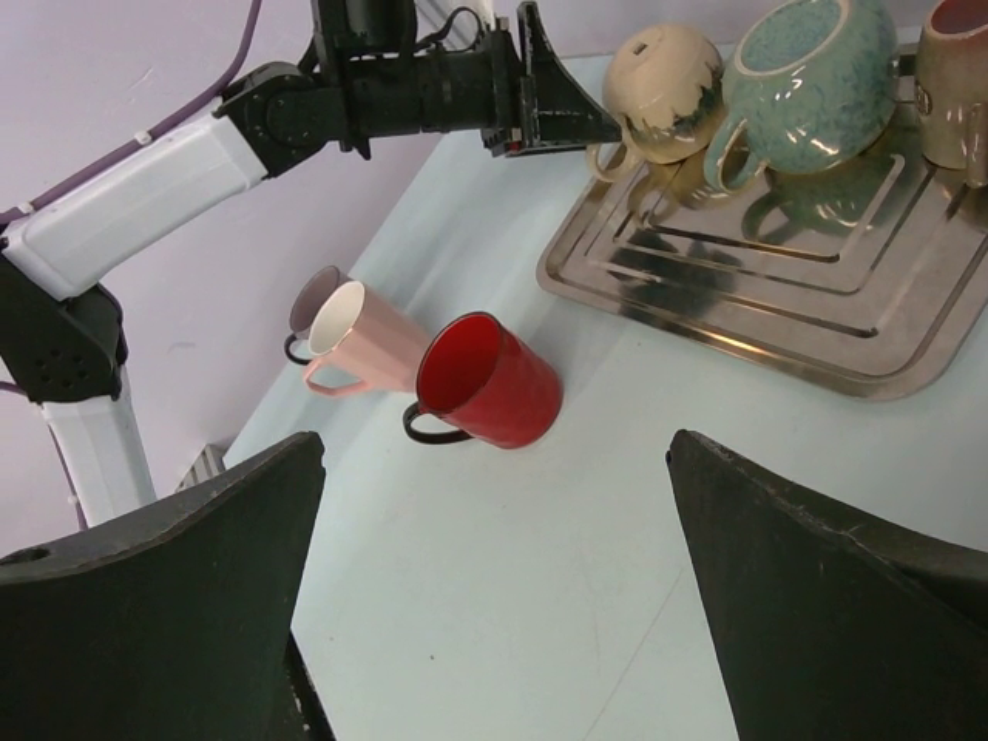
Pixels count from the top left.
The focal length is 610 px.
### Along the tool's pointing axis, how far past the tip is the tray at [839, 278] (cm)? Use a full sentence.
Moving straight along its axis, the tool tip reaches the level of the tray at [839, 278] after 20.7 cm.

### Is the fingertip distance to the red mug at [479, 362] shorter than 65 cm? (Y/N)
Y

### Quick one: depth of the tan mug at [664, 76] (cm)? Use a full sentence.
In camera coordinates, the tan mug at [664, 76] has a depth of 46.9 cm.

### which way to nudge the arm for the tray at [839, 278], left or right
Use a full sentence.
The tray at [839, 278] is positioned to the gripper's right.

### Tell me whether the tan mug at [664, 76] is left or right of the end effector. Use a full sentence.
Aligning the TCP with the tan mug at [664, 76] requires a shift to the right.

